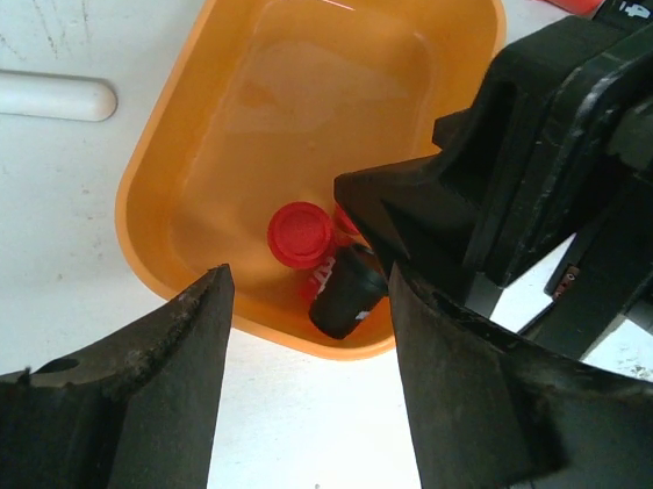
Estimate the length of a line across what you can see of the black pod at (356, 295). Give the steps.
Real size: about 2.7 cm
Opposite edges: (326, 281), (376, 304)
Size in pixels = sqrt((376 - 326)^2 + (304 - 281)^2) = 55 px
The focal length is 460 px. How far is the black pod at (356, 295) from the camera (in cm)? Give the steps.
Depth = focal length * real size / size in pixels = 460 * 2.7 / 55 = 22.6 cm
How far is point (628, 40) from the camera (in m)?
0.072
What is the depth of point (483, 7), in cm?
26.7
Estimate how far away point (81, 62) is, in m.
0.305
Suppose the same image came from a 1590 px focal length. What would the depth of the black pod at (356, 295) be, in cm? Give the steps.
Depth = focal length * real size / size in pixels = 1590 * 2.7 / 55 = 78.1 cm
